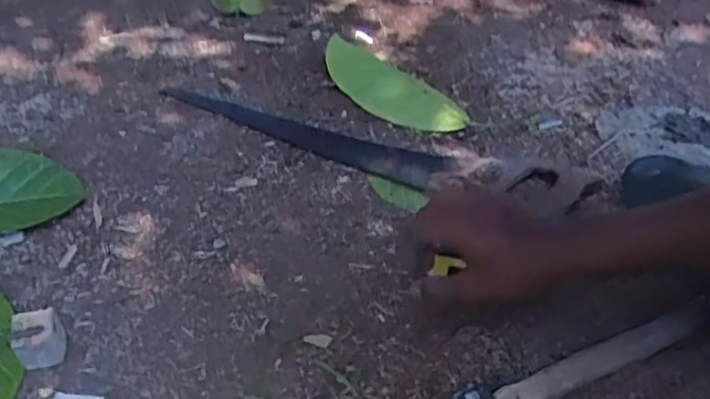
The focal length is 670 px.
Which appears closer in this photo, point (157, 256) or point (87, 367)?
point (87, 367)

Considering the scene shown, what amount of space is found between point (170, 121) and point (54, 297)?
0.963 feet

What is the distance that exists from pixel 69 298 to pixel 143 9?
0.584 meters

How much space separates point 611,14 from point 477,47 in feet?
0.919

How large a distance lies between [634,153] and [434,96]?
247 mm

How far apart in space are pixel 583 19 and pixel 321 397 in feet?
2.707

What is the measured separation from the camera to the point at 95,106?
2.614 feet

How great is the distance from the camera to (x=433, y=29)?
1038 mm

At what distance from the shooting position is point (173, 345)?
0.548m

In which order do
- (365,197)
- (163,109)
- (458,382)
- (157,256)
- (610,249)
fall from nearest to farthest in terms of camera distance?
(610,249)
(458,382)
(157,256)
(365,197)
(163,109)

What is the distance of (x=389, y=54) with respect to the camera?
971mm

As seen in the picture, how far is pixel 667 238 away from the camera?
48.6 cm

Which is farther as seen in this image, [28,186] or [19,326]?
[28,186]

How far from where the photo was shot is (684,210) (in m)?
0.485

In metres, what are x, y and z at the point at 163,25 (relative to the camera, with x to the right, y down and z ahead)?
(-0.289, -0.262, 0.986)

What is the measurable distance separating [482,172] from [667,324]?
0.784 feet

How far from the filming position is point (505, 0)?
1.114 metres

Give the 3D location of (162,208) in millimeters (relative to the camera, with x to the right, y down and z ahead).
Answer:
(-199, 9, 671)

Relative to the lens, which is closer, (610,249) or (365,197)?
(610,249)

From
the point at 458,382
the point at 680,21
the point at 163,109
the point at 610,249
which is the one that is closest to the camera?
the point at 610,249

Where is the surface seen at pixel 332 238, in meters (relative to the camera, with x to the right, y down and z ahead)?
(-0.023, 0.040, 0.666)

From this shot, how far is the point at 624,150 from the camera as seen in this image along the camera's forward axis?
0.827 m

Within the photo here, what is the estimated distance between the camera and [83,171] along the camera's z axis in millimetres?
704
